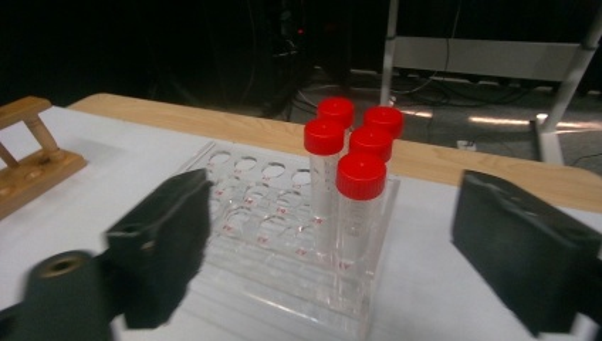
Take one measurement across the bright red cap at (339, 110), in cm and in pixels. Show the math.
Physical span ≈ 2.2 cm
Edge pixels: (319, 102), (353, 116)
Apparent span = sqrt((353 - 319)^2 + (116 - 102)^2) = 37 px
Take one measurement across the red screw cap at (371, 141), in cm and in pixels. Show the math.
Physical span ≈ 2.0 cm
Edge pixels: (351, 136), (391, 147)
Apparent span = sqrt((391 - 351)^2 + (147 - 136)^2) = 41 px
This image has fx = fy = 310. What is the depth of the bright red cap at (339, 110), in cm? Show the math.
Distance = focal length * physical span / apparent span = 310 * 2.2 / 37 = 18.4 cm
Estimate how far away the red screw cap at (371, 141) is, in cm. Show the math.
Distance = focal length * physical span / apparent span = 310 * 2.0 / 41 = 15.1 cm
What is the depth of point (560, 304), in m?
0.063
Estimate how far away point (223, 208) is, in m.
0.201
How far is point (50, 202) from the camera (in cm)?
32.4
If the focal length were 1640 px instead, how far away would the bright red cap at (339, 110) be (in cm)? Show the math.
Distance = focal length * physical span / apparent span = 1640 * 2.2 / 37 = 97.5 cm
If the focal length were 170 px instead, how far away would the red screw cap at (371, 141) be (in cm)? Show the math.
Distance = focal length * physical span / apparent span = 170 * 2.0 / 41 = 8.3 cm
